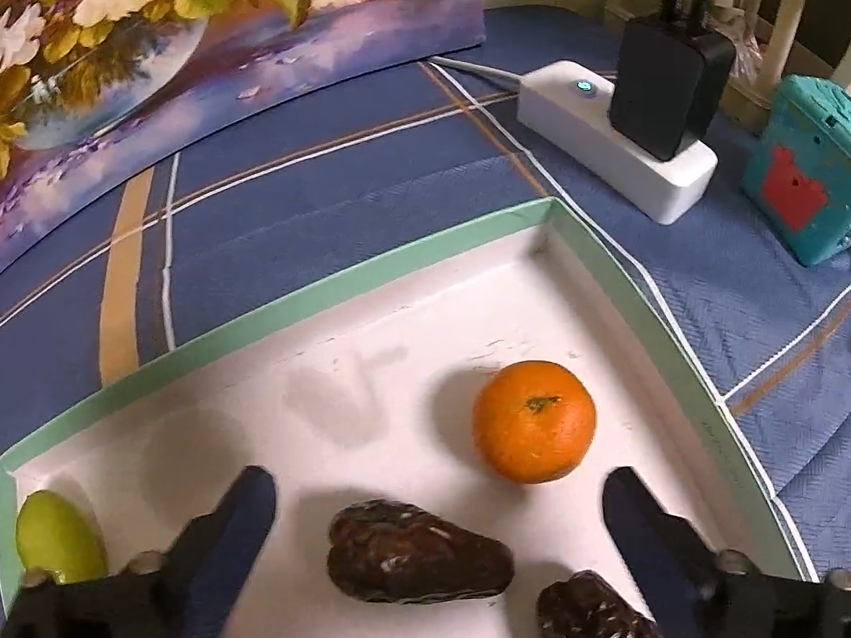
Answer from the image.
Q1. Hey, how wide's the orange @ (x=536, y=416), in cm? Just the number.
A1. 3.7

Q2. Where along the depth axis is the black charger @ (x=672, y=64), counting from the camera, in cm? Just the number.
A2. 13.6

